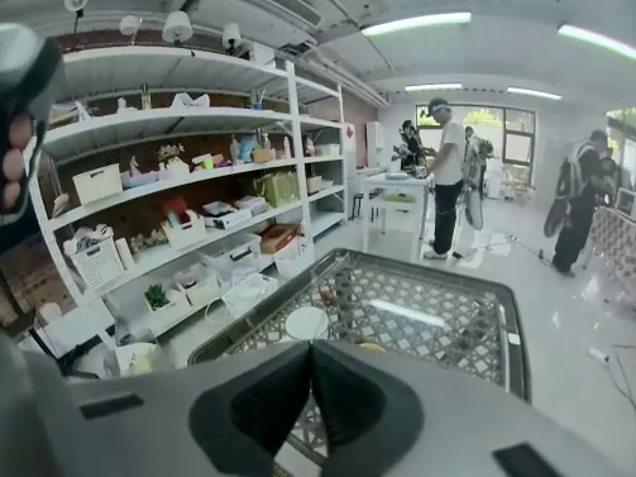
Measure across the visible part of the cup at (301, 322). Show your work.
Real size ≈ 7.4 cm
Edge pixels: (285, 322), (328, 322)
Size in pixels = 328 - 285 = 43 px
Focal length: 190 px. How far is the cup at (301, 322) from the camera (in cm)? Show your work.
Depth = focal length × real size / size in pixels = 190 × 7.4 / 43 = 32.7 cm
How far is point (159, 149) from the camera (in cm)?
113.4
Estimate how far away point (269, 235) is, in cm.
203.8
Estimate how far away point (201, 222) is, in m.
1.101
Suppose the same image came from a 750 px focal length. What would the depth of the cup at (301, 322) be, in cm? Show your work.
Depth = focal length × real size / size in pixels = 750 × 7.4 / 43 = 129.1 cm
